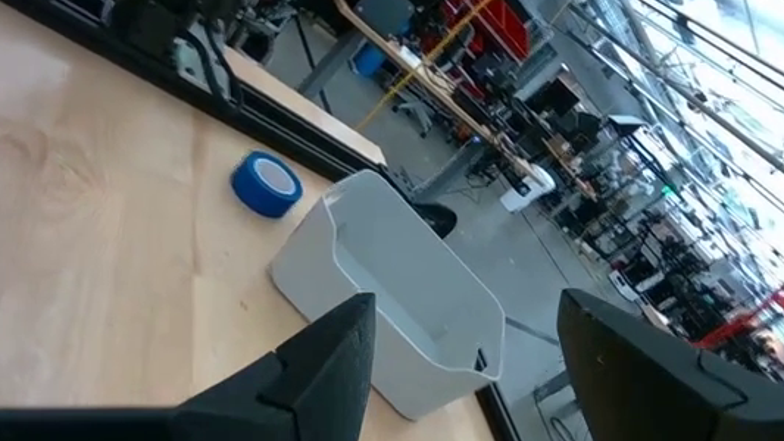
<question>If this image were projected onto a see-through screen, is the blue roll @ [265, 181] on the right or left for viewers on the projector's side?</question>
<answer>left</answer>
<question>Is less or more of the blue roll found on the photo's left half than on its right half?</question>
<answer>more</answer>
